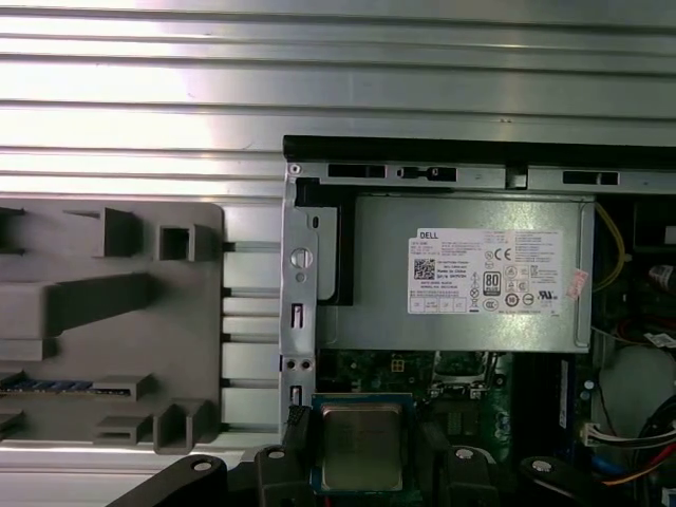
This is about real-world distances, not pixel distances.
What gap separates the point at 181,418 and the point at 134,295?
0.11 m

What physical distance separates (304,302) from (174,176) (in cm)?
23.0

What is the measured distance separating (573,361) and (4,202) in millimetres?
489

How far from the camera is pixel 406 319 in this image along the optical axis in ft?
0.68

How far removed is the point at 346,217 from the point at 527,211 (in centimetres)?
9.1

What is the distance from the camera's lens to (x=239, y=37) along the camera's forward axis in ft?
1.19

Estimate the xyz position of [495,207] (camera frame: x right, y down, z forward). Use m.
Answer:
(0.078, -0.025, 0.206)

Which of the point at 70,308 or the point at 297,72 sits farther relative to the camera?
the point at 297,72

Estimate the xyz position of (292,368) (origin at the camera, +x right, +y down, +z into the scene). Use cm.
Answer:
(-2.1, 5.0, 19.2)

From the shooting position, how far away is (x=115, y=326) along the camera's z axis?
35.7 centimetres

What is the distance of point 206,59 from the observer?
36.1 cm

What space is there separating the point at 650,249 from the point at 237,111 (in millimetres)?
315

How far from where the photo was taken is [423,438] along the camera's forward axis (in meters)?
0.13

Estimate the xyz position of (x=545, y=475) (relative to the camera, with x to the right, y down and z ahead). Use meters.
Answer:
(0.050, 0.053, 0.100)

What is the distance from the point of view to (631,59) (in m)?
0.36

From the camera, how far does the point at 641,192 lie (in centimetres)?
19.9

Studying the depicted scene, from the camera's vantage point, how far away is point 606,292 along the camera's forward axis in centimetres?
35.5

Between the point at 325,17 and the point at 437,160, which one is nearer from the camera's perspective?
the point at 437,160

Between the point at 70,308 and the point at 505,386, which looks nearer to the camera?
the point at 70,308

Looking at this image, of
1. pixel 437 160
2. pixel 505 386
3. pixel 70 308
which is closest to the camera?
pixel 437 160

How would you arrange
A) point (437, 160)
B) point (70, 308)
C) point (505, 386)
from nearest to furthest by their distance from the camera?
point (437, 160) < point (70, 308) < point (505, 386)

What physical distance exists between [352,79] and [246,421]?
31.3 centimetres

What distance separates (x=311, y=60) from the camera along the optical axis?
36.2cm
